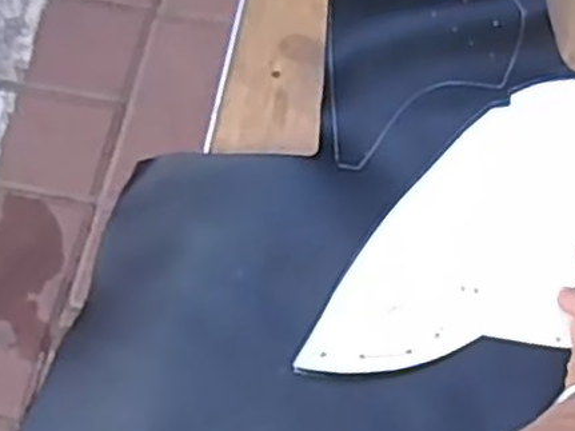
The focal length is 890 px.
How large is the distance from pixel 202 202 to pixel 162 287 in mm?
48

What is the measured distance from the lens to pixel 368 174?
464 millimetres

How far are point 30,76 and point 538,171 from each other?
2.937ft

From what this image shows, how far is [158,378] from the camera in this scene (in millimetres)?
455

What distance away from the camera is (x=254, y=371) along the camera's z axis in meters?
0.441

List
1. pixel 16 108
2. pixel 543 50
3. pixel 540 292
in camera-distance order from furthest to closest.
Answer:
pixel 16 108, pixel 543 50, pixel 540 292

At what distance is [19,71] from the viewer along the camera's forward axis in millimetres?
1212

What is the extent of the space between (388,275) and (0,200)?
0.811 metres

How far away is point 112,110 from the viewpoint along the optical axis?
116.6 cm

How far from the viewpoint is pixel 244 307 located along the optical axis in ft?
1.489

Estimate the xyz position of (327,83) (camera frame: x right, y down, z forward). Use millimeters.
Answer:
(22, -69, 479)

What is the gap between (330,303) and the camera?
1.430 feet

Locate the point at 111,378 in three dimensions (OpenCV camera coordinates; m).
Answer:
(-0.086, 0.082, 0.466)

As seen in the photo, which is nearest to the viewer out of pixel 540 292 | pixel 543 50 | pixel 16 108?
pixel 540 292

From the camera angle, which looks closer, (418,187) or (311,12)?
(418,187)

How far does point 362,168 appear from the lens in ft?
1.526

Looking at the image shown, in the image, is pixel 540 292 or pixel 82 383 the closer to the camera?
pixel 540 292

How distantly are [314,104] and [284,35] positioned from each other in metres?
0.045

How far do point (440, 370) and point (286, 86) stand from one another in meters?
0.177

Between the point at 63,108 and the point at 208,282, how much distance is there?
768mm

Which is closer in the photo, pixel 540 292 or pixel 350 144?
pixel 540 292

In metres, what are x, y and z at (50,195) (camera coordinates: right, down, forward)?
(-0.275, -0.021, 1.140)

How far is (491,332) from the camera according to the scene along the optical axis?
0.418 metres
